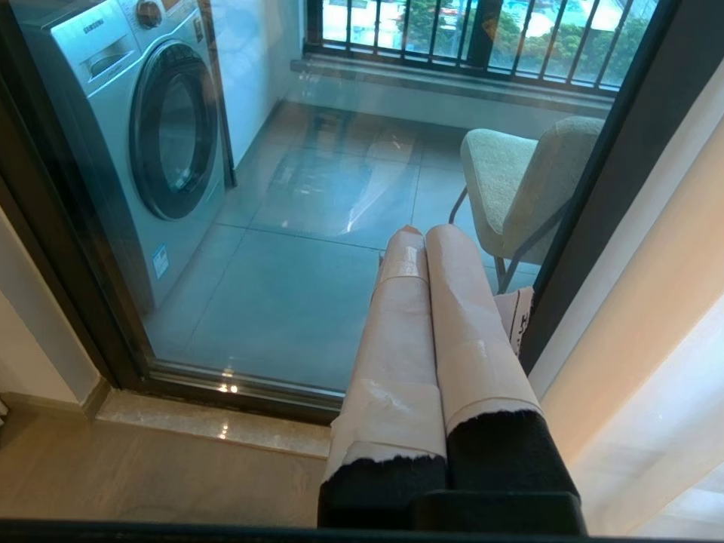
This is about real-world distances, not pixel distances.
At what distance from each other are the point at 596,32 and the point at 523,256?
0.376 meters

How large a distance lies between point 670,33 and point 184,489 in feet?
4.125

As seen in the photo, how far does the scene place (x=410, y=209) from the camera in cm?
82.8

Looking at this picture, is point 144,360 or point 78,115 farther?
point 144,360

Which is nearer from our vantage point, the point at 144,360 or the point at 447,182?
the point at 447,182

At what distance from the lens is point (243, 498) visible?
1112mm

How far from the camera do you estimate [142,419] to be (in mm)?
1291

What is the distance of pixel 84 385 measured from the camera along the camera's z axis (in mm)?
1266

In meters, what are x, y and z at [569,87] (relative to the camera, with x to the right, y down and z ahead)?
(0.278, -0.246, 0.626)

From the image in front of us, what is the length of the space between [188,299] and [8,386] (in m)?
0.561

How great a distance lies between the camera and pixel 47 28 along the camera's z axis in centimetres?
72.7

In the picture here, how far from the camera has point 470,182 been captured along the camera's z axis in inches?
30.32

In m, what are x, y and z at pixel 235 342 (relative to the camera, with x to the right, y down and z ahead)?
(-0.304, 0.173, 1.195)

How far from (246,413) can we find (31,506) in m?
0.515

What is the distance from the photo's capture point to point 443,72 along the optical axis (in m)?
0.658

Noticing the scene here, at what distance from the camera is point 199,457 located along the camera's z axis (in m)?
1.200

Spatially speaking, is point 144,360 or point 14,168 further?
point 144,360

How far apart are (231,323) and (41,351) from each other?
421 mm

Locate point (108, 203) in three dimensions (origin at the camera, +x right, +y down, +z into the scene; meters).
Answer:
(-0.483, -0.130, 0.948)

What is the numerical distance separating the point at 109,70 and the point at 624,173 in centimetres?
77.3

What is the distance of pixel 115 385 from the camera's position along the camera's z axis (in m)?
1.344
